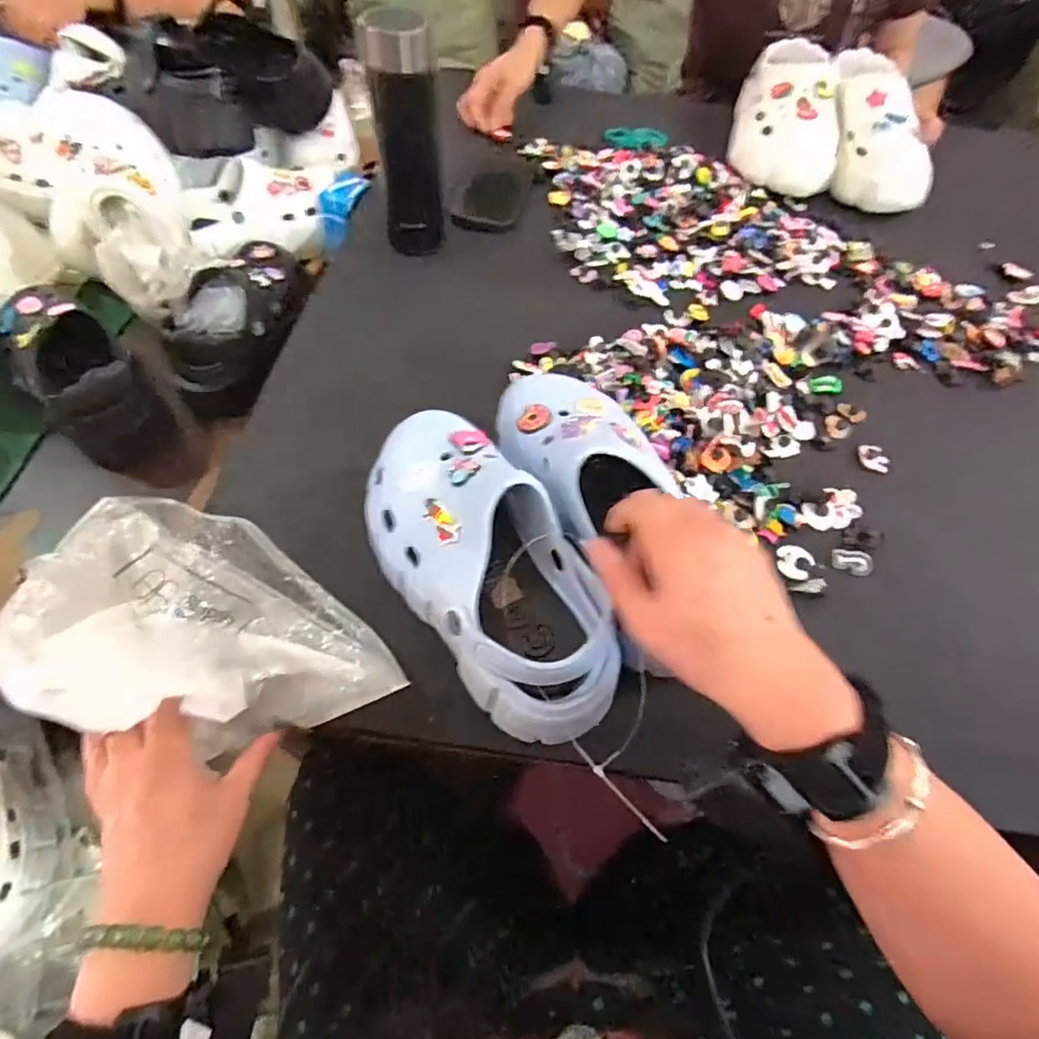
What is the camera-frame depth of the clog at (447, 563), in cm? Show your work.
Edge pixels: (393, 429), (601, 721)
True size across the line of sight ≈ 24.1 cm
Apparent size = √((601 - 393)² + (721 - 429)²) = 359 px
Focal length ≈ 590 px
Distance = focal length · true size / apparent size = 590 · 24.1 / 359 = 39.6 cm
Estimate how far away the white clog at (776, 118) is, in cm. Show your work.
Edge pixels: (789, 38), (789, 197)
True size across the line of sight ≈ 21.2 cm
Apparent size = 197 - 38 = 159 px
Distance = focal length · true size / apparent size = 590 · 21.2 / 159 = 78.7 cm
